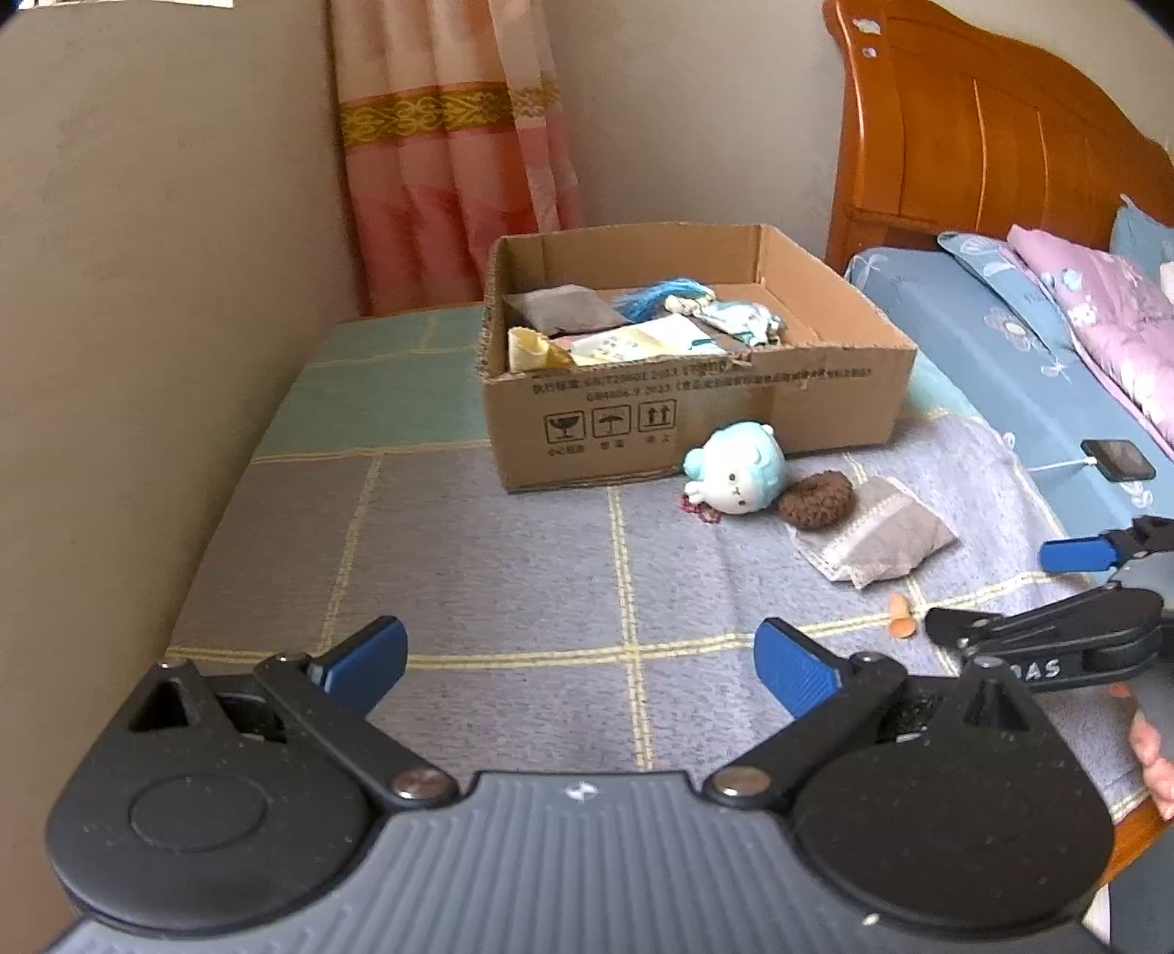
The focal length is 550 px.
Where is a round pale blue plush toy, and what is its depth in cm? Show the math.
Pixel: (739, 468)
Edge pixels: (684, 469), (785, 466)
Size in the image = √((785 - 684)² + (469 - 466)²) = 101 px
Actual size ≈ 5.2 cm
Distance from the camera = focal length × actual size / size in the image = 550 × 5.2 / 101 = 28.3 cm
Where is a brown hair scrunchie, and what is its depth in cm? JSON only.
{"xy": [817, 501], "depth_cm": 25.3}
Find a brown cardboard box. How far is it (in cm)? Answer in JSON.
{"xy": [833, 382], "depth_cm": 27.8}
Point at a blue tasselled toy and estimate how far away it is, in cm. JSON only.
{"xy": [637, 306], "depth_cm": 42.8}
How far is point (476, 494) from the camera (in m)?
0.309
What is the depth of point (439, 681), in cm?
22.6
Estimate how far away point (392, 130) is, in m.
0.564
